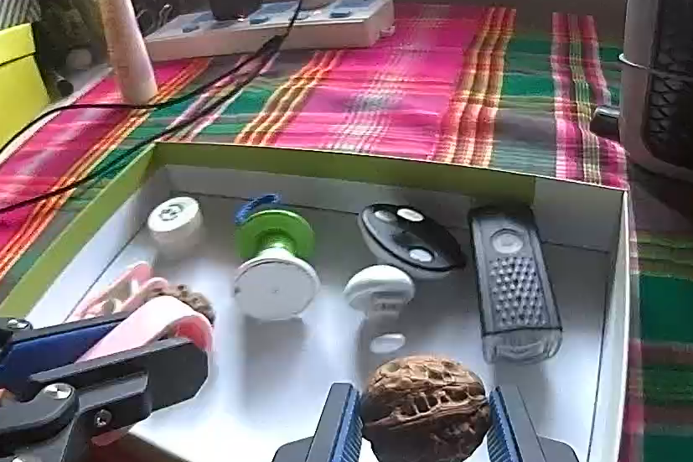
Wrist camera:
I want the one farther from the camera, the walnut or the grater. The grater.
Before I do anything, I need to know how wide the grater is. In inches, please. Approx. 1.0 in.
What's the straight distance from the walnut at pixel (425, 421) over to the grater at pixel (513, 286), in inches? Approx. 3.2 in.
